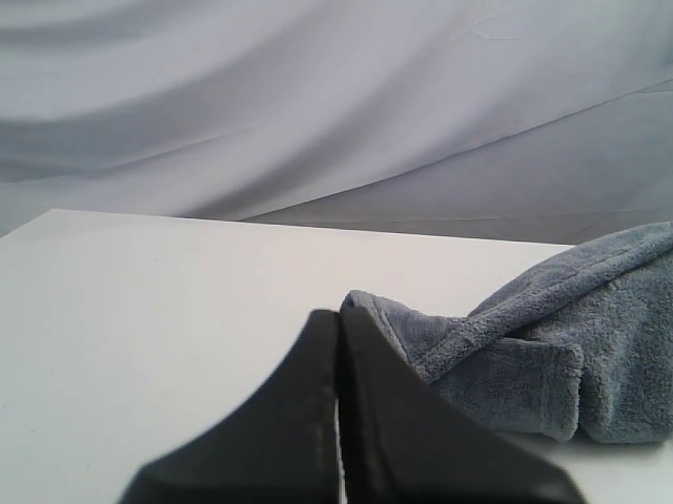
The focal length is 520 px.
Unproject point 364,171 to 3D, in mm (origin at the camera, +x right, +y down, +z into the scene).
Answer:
(42, -81, 732)

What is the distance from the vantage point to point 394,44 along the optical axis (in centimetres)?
63.8

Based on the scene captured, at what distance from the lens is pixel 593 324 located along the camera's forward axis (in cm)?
24.2

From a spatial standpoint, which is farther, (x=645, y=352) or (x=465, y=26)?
(x=465, y=26)

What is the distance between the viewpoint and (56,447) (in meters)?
0.308

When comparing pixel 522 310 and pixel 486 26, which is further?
pixel 486 26

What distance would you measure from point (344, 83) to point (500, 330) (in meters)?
0.486

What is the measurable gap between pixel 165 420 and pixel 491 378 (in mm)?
196

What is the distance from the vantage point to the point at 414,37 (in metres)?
0.633

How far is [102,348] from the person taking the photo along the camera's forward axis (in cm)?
39.5

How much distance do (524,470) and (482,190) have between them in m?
0.701

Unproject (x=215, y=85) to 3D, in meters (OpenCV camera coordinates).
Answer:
(-0.157, -0.189, 0.684)

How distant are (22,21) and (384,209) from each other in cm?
53.5

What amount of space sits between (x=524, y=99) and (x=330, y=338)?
2.090 feet

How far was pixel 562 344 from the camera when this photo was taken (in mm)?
237

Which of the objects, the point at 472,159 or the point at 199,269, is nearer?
the point at 199,269

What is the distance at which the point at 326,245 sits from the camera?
0.524m

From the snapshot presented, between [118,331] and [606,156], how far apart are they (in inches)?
24.34

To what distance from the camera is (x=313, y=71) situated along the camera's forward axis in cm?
66.6

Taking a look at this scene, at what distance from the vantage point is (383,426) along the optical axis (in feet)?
0.225

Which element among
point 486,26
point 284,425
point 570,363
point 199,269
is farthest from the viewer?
point 486,26

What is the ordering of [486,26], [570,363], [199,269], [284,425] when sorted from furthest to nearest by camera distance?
[486,26]
[199,269]
[570,363]
[284,425]

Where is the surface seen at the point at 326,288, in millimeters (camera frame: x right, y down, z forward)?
(-7, 52, 448)
